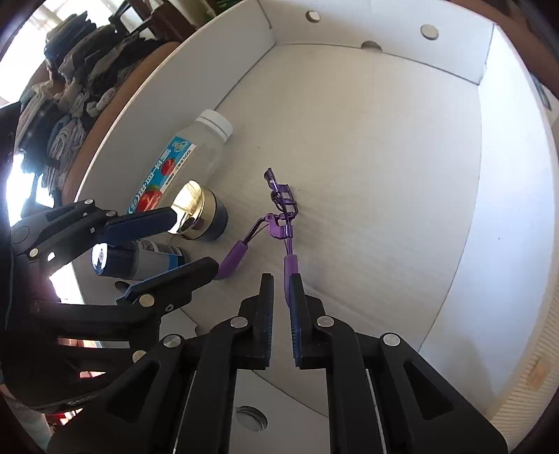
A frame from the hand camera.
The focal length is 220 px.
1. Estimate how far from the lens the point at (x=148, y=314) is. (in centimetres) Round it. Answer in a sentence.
That's 7 cm.
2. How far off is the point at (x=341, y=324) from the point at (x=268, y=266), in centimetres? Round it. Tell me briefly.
Just about 9 cm.
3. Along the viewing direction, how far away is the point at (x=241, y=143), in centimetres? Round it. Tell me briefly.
21 cm, roughly.
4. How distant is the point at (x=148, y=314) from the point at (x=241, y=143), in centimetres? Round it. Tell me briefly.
Somewhere around 18 cm.
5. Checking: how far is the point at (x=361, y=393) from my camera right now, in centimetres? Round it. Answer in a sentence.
It's 4 cm away.
